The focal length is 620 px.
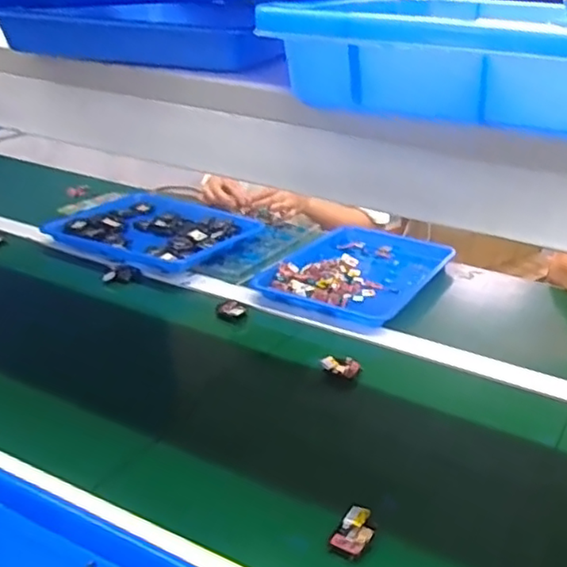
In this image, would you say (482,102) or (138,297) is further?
(138,297)

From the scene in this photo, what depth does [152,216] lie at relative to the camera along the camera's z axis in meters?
1.27

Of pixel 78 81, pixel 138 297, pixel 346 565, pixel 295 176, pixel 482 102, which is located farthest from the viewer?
pixel 138 297

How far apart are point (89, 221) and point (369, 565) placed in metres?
0.85

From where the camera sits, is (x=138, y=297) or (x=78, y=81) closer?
(x=78, y=81)

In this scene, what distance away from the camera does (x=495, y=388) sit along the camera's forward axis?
2.544 ft

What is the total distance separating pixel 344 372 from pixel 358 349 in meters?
0.05

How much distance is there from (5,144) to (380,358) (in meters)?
1.79

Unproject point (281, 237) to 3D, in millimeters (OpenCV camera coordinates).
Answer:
(7, -84, 1198)

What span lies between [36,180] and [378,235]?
964 mm

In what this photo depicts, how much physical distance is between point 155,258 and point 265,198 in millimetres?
265

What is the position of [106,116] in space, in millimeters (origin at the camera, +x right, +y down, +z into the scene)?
(-106, -105, 437)

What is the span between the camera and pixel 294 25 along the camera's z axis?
291 mm

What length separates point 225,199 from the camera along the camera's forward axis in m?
1.28

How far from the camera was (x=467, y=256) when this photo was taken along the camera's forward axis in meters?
2.21

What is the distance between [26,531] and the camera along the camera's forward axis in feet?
1.98

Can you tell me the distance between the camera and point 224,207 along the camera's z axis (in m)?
1.29

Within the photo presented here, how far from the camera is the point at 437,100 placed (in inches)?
11.13

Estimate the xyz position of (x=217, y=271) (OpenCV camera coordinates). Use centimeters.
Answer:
(-9.5, -1.7, 106.1)

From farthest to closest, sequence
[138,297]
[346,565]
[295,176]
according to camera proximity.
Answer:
[138,297] → [346,565] → [295,176]

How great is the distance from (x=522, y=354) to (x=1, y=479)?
27.10 inches

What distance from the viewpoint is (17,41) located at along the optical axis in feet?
1.39

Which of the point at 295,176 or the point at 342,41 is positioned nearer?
the point at 342,41
